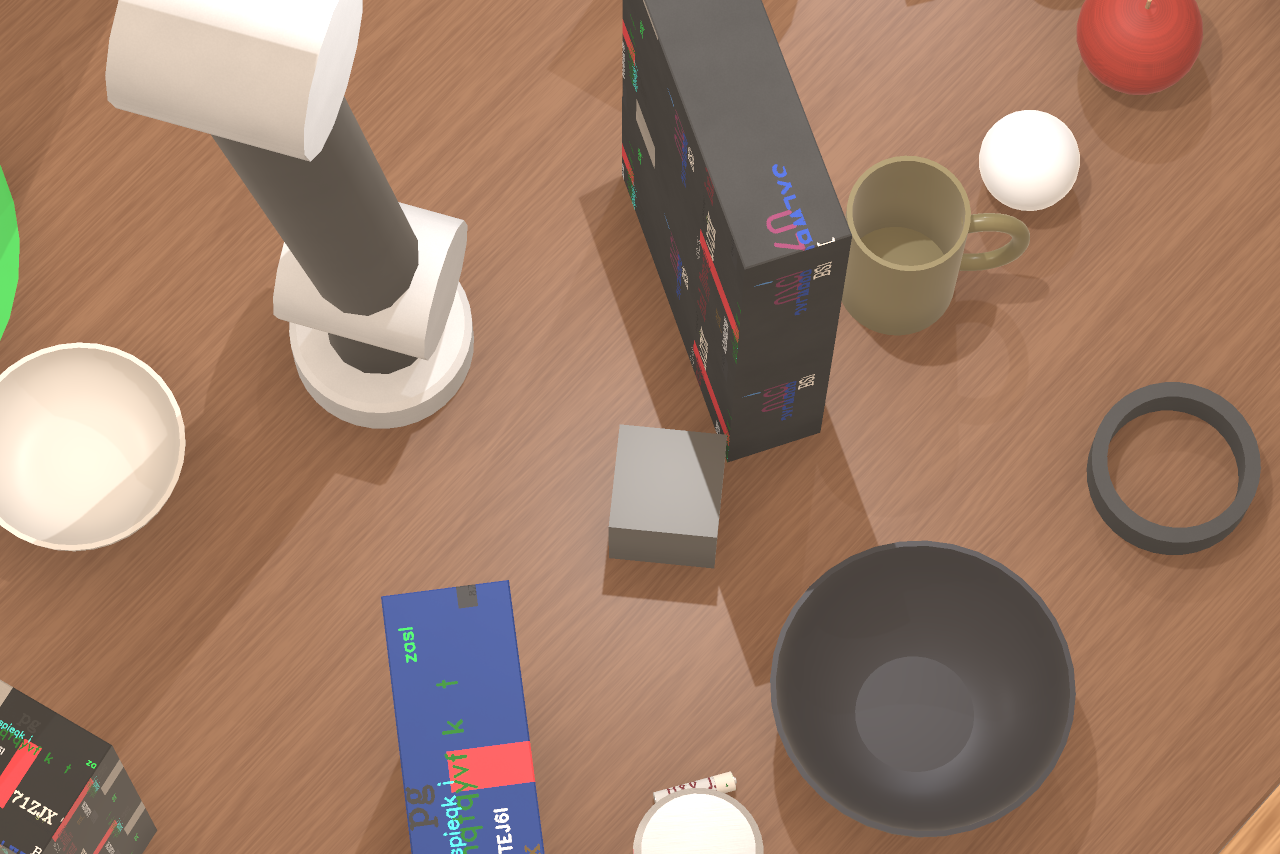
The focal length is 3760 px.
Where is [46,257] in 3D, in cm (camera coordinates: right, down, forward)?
(-33.6, -9.6, 213.0)

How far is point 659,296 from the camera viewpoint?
6.971 ft

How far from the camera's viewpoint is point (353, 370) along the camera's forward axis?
81.60 inches

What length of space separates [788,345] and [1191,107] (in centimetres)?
35.9

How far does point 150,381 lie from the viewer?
2.078m

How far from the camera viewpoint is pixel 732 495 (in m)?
2.088

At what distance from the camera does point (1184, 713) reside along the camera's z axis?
204.9 centimetres

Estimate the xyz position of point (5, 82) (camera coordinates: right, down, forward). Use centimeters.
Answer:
(-36.5, -19.8, 216.4)

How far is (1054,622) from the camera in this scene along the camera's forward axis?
6.564 ft

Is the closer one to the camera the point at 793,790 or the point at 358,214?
the point at 358,214

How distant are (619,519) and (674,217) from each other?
6.53 inches

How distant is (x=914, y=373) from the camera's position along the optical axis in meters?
2.111

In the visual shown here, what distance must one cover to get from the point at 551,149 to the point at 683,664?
1.028 ft

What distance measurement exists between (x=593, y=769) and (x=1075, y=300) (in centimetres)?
38.4

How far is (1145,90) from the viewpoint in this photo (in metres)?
2.133

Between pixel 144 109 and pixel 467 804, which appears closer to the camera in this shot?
pixel 144 109
